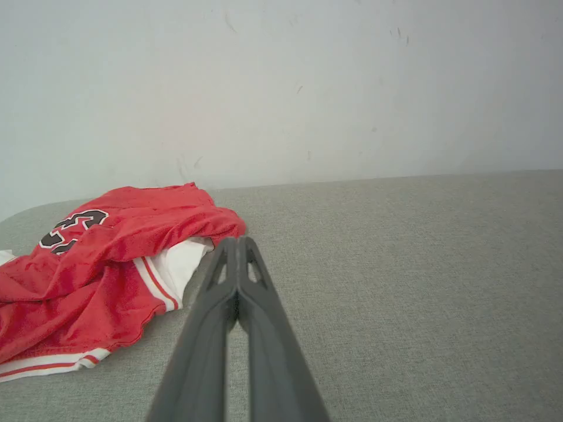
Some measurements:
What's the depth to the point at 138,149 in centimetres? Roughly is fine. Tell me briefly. Maybe 55 cm.
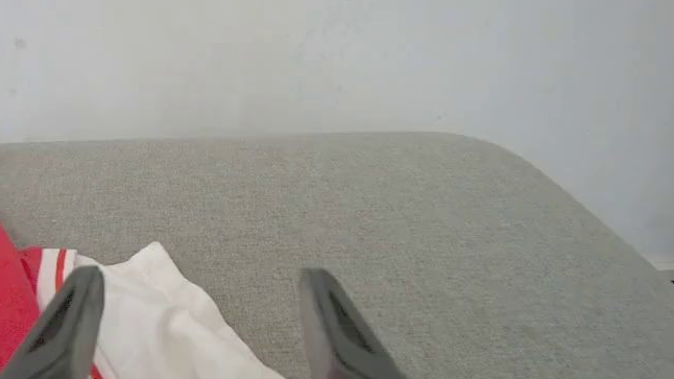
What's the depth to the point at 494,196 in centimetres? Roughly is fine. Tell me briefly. Maybe 41 cm.
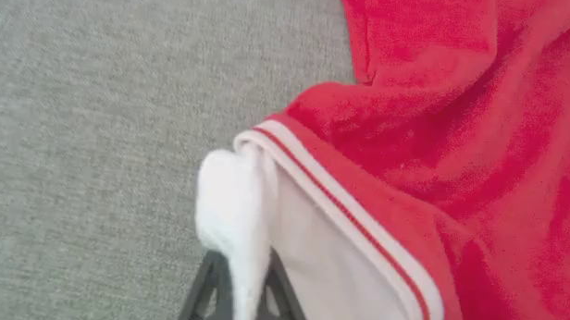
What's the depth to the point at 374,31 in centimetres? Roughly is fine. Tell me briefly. Maybe 19 cm.
